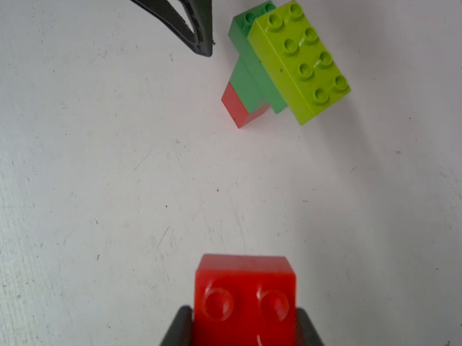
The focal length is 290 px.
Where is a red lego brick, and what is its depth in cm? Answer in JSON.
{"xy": [245, 288], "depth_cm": 8.6}
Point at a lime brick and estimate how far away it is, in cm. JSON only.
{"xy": [294, 56], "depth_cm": 17.0}
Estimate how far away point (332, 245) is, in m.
0.28
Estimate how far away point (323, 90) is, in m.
0.17
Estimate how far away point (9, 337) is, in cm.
20.5
